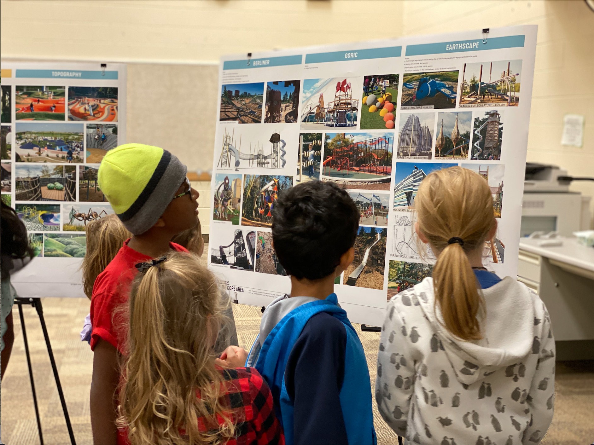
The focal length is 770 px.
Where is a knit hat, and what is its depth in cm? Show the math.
Location: (140, 183)
Endpoints: (134, 234), (145, 145)
Size in the image = sqrt((145 - 134)**2 + (234 - 145)**2) = 90 px
Physical size ~ 22.4 cm
Distance from the camera = focal length * physical size / size in the image = 770 * 22.4 / 90 = 191.6 cm
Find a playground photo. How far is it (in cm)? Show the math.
Location: (252, 149)
Endpoints: (221, 150), (294, 142)
Size in the image = sqrt((294 - 221)**2 + (150 - 142)**2) = 73 px
Physical size ~ 23.4 cm
Distance from the camera = focal length * physical size / size in the image = 770 * 23.4 / 73 = 246.8 cm
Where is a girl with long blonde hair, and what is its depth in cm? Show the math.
Location: (187, 365)
Endpoints: (148, 263), (217, 443)
Size in the image = sqrt((217 - 148)**2 + (443 - 263)**2) = 193 px
Physical size ~ 43.2 cm
Distance from the camera = focal length * physical size / size in the image = 770 * 43.2 / 193 = 172.4 cm
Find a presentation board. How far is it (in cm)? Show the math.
Location: (367, 151)
Endpoints: (210, 213), (531, 87)
Size in the image = sqrt((531 - 210)**2 + (213 - 87)**2) = 345 px
Physical size ~ 101.6 cm
Distance from the camera = focal length * physical size / size in the image = 770 * 101.6 / 345 = 226.8 cm
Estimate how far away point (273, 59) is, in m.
2.43
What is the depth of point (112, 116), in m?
2.73
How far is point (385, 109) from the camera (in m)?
2.25
